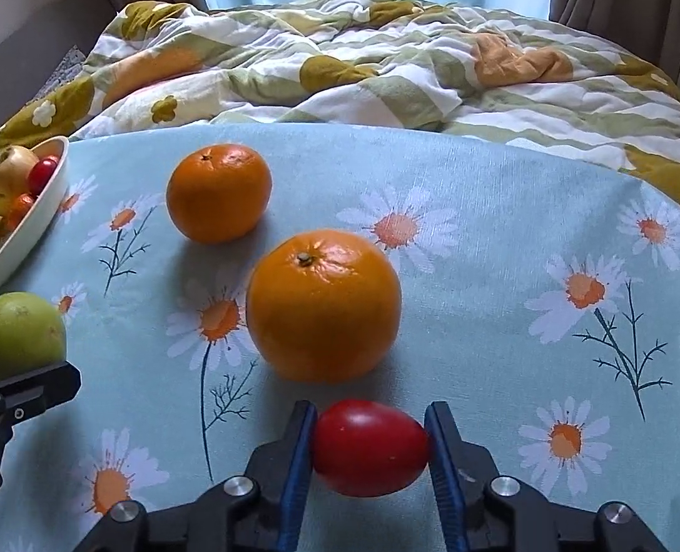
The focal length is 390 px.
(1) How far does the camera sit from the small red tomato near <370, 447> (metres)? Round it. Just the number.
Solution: 0.10
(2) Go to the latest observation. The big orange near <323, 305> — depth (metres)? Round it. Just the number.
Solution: 0.12
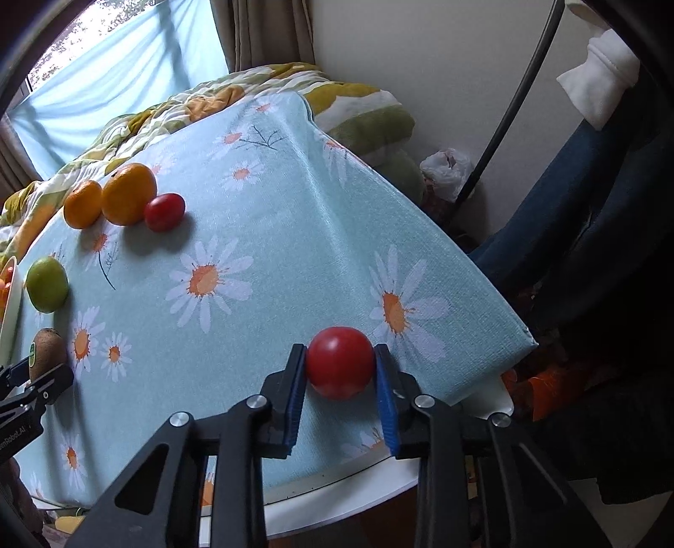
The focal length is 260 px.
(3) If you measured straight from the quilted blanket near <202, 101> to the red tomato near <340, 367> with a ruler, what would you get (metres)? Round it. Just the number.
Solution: 0.92
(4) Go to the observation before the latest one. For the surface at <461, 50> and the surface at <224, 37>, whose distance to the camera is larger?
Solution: surface at <224, 37>
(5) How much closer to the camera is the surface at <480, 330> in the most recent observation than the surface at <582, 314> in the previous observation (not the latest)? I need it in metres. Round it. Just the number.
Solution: 0.07
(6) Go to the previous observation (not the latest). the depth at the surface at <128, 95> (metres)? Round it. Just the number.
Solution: 0.77
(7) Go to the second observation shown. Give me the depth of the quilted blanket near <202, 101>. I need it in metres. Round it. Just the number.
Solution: 0.60
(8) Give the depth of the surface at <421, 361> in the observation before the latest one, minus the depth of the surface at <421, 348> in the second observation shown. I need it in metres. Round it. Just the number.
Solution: 0.06
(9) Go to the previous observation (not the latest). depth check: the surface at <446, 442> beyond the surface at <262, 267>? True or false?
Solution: false
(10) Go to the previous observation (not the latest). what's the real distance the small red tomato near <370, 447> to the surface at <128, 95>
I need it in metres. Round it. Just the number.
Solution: 0.99
